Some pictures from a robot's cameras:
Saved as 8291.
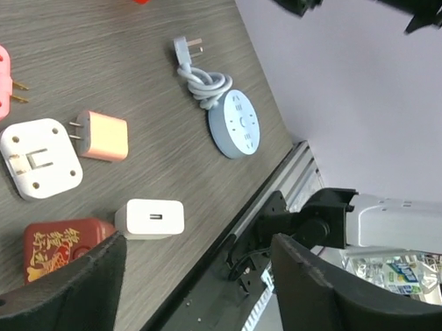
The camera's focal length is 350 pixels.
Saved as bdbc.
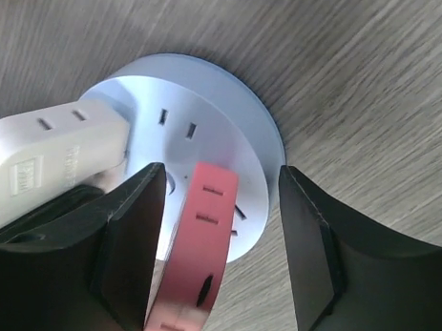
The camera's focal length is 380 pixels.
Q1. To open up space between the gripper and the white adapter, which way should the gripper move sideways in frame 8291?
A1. right

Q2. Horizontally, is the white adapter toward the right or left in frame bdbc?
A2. left

